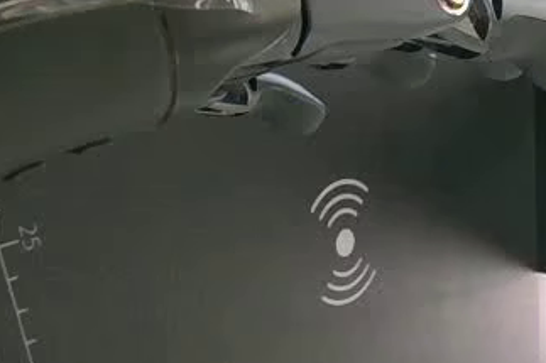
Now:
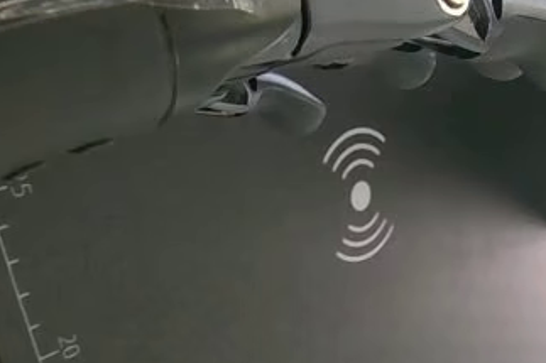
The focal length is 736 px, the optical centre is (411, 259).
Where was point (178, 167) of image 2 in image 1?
[175, 220]
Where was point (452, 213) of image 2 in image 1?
[430, 256]
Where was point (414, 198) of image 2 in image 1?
[396, 241]
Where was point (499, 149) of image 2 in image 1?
[475, 195]
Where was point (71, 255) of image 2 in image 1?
[75, 303]
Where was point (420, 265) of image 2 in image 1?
[400, 307]
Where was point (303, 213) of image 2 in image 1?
[290, 259]
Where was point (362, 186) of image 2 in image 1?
[346, 234]
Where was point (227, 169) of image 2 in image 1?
[220, 220]
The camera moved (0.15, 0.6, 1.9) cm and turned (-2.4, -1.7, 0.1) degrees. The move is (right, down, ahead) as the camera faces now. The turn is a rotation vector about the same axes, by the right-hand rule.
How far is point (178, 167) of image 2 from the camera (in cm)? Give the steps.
Match in image 1: (175, 220)
Lens distortion: small
Corrected for the turn = (175, 220) rotated by (2.4, 1.7, -0.1) degrees = (198, 190)
Disparity in y = 190 − 167 = 23 px
Pixels from centre = 190 − 259 = -69 px
Depth = (focal length × move down − pixels from centre × move ahead) / disparity = (736 × 0.6 − (-69) × 1.9) / 23 = (441.6 − (-131.1)) / 23 = 572.7 / 23 = 24.9 cm
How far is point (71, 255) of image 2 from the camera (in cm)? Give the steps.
Match in image 1: (75, 303)
Lens distortion: small
Corrected for the turn = (75, 303) rotated by (2.4, 1.7, -0.1) degrees = (102, 272)
Disparity in x = 102 − 71 = 31 px
Pixels from centre = 102 − 411 = -309 px
Depth = (focal length × move right − pixels from centre × move ahead) / disparity = (736 × 0.15 − (-309) × 1.9) / 31 = (110.4 − (-587.1)) / 31 = 697.5 / 31 = 22.5 cm
